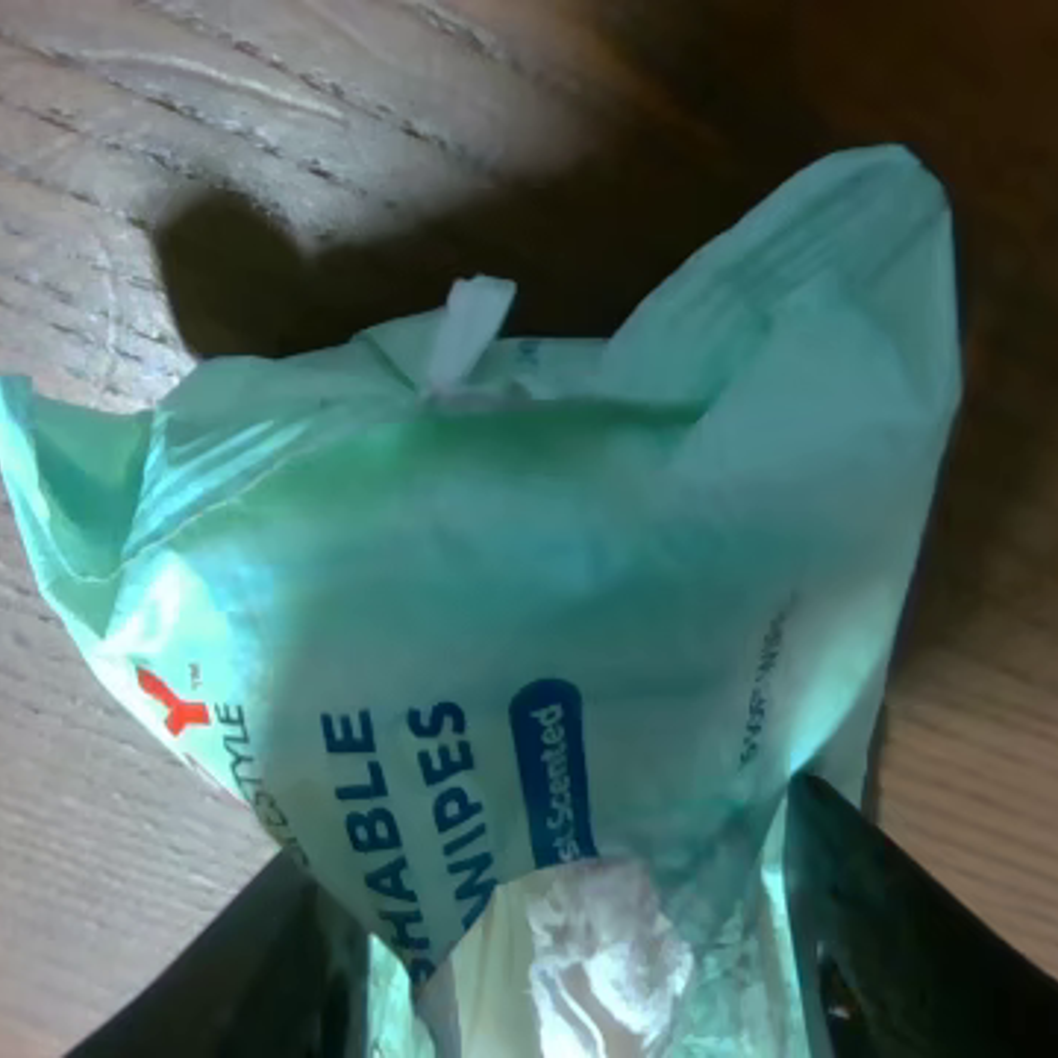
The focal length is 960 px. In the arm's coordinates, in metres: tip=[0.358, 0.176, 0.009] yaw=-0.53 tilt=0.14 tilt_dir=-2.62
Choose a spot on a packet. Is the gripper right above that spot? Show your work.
Packet: at (498, 648)
Going straight down, the gripper lands at: (544, 875)
Gap right in the picture: about -0.003 m
Gap up in the picture: about 0.037 m
Picture right, in the arm's axes = (cos(yaw), sin(yaw)) = (cos(-0.53), sin(-0.53)) = (0.863, -0.506)
Picture up, in the arm's axes = (-sin(yaw), cos(yaw)) = (0.506, 0.863)
Move = gap right * picture right + gap up * picture up = -0.003 * (0.863, -0.506) + 0.037 * (0.506, 0.863) = (0.016, 0.033) m
Target = tip + move = (0.358, 0.176) + (0.016, 0.033) = (0.374, 0.209) m
Length of the move = sqrt(0.016^2 + 0.033^2) = 0.037 m
Lined up (within 0.02 m)? 0.037 >= 0.02, so no
